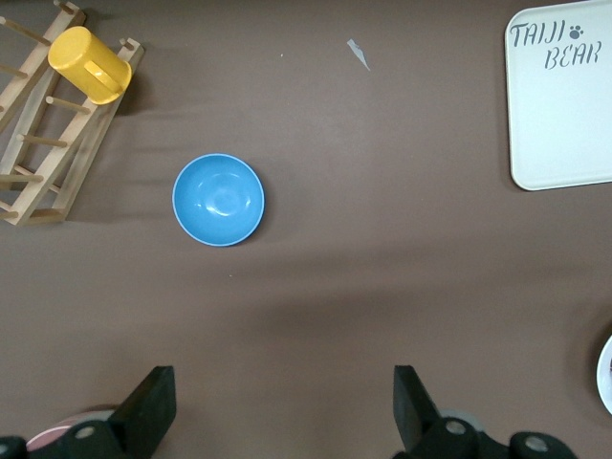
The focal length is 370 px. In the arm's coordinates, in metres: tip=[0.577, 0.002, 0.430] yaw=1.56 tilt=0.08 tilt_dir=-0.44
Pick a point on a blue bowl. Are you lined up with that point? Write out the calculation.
Blue bowl: at (217, 193)
Spot straight below the gripper: (311, 229)
Offset right in the image ≈ -0.145 m
Offset up in the image ≈ 0.060 m
Image right, in the arm's axes = (cos(yaw), sin(yaw)) = (cos(1.56), sin(1.56)) = (0.011, 1.000)
Image up, in the arm's axes = (-sin(yaw), cos(yaw)) = (-1.000, 0.011)
Move = offset right · image right + offset up · image up = -0.145 · (0.011, 1.000) + 0.060 · (-1.000, 0.011) = (-0.062, -0.144) m
New position = tip + move = (0.577, 0.002) + (-0.062, -0.144) = (0.515, -0.142) m
Distance to move = √((-0.062)² + (-0.144)²) = 0.157 m
Lined up (within 0.02 m)? 0.157 ≥ 0.02, so no
